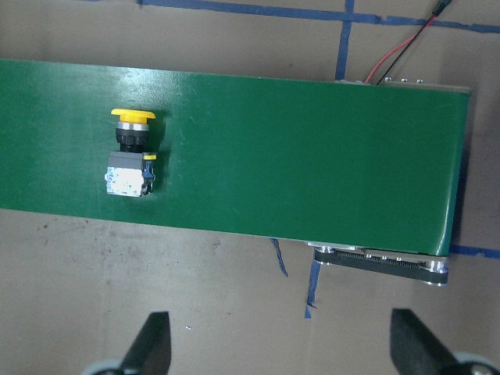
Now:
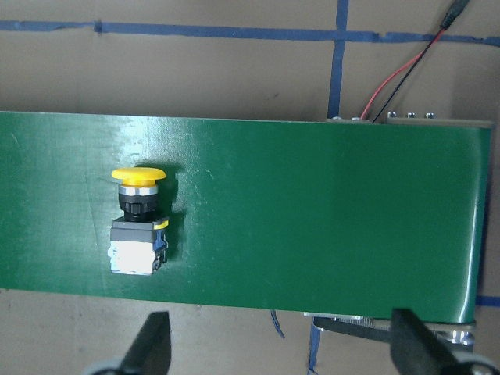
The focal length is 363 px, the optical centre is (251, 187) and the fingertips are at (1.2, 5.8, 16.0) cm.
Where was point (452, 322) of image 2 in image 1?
[431, 254]
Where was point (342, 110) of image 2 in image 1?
[347, 79]
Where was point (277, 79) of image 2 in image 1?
[292, 51]
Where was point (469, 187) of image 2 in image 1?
[449, 140]
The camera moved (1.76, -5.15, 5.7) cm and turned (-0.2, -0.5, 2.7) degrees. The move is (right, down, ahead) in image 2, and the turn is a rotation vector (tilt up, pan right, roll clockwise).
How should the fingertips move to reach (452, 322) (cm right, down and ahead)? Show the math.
In image 1: (431, 254)
Lens distortion: small
Without the rotation = (431, 254) rotated by (0.2, 0.5, -2.7) degrees = (438, 244)
Shift in y = 244 − 322 = -78 px
Pixels from centre = 244 − 187 = 57 px
Depth = (focal length × move down − pixels from centre × move ahead) / shift = (363 × (-5.15) − 57 × 5.7) / (-78) = (-1869.45 − 324.9) / (-78) = -2194.35 / (-78) = 28.1 cm
Right of the camera = (x − centre x) × depth / focal length = (452 − 251) × 28.1 / 363 = 15.6 cm
Down from the camera = (y − centre y) × depth / focal length = (322 − 187) × 28.1 / 363 = 10.5 cm
From the fingertips = (right, down, depth) − fingertips = (15.6, 10.5, 28.1) − (1.2, 5.8, 16.0) = (14.4, 4.7, 12.1) cm
Would the fingertips close on that exact spot? no
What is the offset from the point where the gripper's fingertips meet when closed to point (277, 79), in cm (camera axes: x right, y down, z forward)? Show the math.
In image 1: (292, 51)
Lens distortion: small
Without the rotation = (292, 51) rotated by (0.2, 0.5, -2.7) degrees = (289, 48)
Shift in y = 48 − 79 = -31 px
Pixels from centre = 48 − 187 = -139 px
Depth = (focal length × move down − pixels from centre × move ahead) / shift = (363 × (-5.15) − (-139) × 5.7) / (-31) = (-1869.45 − (-792.3)) / (-31) = -1077.15 / (-31) = 34.7 cm
Right of the camera = (x − centre x) × depth / focal length = (277 − 251) × 34.7 / 363 = 2.5 cm
Down from the camera = (y − centre y) × depth / focal length = (79 − 187) × 34.7 / 363 = -10.3 cm
From the fingertips = (right, down, depth) − fingertips = (2.5, -10.3, 34.7) − (1.2, 5.8, 16.0) = (1.3, -16.1, 18.7) cm
Would the fingertips close on that exact spot? no
